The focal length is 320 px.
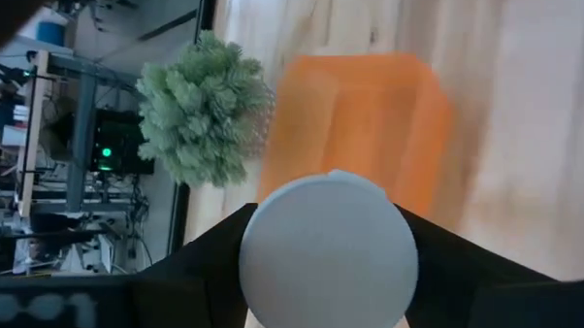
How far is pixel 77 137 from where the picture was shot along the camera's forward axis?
2.27 metres

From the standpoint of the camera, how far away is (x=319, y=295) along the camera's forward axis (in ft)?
0.25

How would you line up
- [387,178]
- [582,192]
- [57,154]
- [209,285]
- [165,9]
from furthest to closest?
[165,9], [57,154], [387,178], [582,192], [209,285]

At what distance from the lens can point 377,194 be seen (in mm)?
77

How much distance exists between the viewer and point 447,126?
229 mm

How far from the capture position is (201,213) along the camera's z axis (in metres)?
0.47

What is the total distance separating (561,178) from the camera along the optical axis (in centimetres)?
18.1

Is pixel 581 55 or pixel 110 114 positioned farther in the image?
pixel 110 114

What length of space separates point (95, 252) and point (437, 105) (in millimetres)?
3294

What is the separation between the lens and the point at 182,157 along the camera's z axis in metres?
0.27

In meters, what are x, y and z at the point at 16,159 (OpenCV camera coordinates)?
(-1.967, -0.031, 2.241)

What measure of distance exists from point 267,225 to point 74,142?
2.70 metres

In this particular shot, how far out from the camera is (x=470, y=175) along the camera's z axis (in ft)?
0.71

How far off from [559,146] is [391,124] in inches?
4.34

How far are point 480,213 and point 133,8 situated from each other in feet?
12.75

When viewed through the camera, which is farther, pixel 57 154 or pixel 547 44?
pixel 57 154

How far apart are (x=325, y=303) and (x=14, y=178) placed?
300.1cm

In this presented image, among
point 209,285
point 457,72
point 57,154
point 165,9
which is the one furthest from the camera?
point 165,9

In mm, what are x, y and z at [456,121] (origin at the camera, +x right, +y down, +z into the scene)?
(119, -30, 225)

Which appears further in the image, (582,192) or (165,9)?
(165,9)

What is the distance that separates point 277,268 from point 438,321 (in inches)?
1.53

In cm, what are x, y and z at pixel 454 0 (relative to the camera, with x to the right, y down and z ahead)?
(12.1, -12.2, 23.1)

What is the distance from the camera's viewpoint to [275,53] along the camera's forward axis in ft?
1.22
